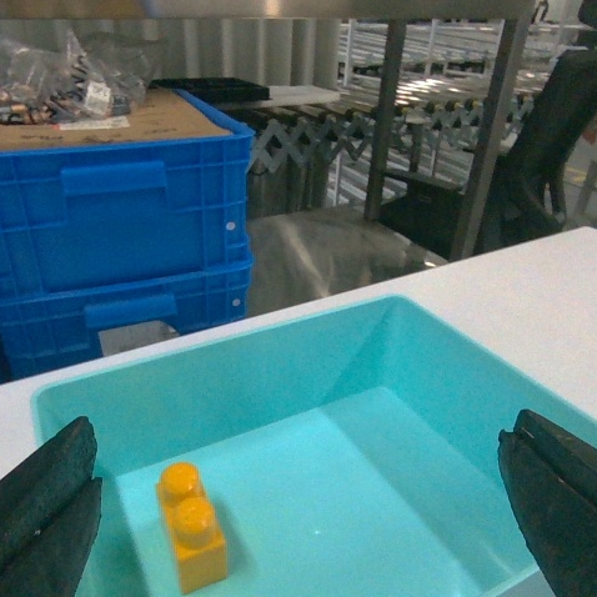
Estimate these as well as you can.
Relative to the gripper, the yellow-orange two-stud brick located at 192,541 is on the left.
Per the wrist feed, pointing the jaws at the yellow-orange two-stud brick located at 192,541 needs a move down.
Measured along the approach axis, the fingertips are short of the yellow-orange two-stud brick located at 192,541 by 113 mm.
From where the picture was taken, the blue box located at 261,360 is about 418 mm away.
